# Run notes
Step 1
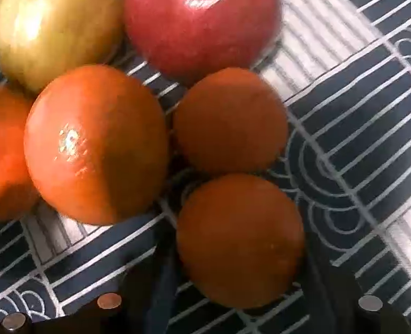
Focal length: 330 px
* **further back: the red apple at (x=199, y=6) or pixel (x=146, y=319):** The red apple at (x=199, y=6)
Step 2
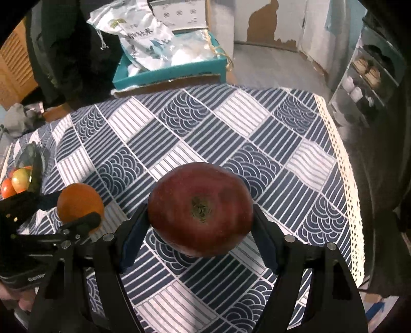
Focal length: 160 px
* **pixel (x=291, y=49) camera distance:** 109.3 cm
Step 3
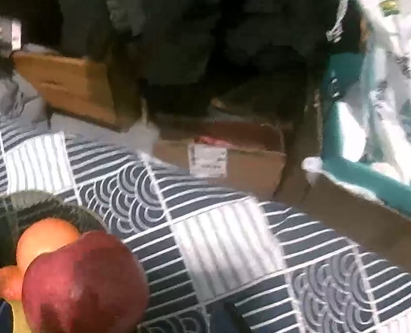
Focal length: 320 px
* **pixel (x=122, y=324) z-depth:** 14.2 cm
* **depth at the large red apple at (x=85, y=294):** 13.3 cm
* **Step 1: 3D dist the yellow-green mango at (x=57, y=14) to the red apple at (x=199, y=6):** 6.2 cm
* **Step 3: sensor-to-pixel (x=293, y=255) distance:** 24.9 cm
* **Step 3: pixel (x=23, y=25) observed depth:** 76.6 cm
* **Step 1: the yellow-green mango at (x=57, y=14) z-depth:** 11.9 cm
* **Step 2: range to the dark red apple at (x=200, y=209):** 8.2 cm
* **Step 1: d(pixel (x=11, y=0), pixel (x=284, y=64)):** 13.9 cm
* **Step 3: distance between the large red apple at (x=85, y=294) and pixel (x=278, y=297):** 15.5 cm
